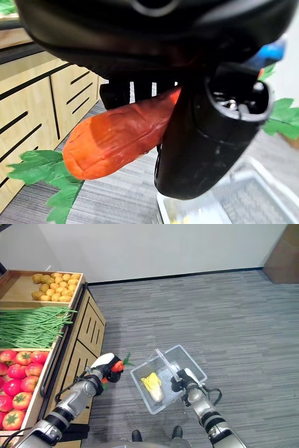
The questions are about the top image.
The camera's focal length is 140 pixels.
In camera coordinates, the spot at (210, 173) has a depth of 0.072 m.
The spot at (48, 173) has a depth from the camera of 0.115 m.
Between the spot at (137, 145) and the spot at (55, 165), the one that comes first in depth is the spot at (137, 145).
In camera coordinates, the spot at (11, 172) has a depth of 0.112 m.
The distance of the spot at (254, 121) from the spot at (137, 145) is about 0.065 m.
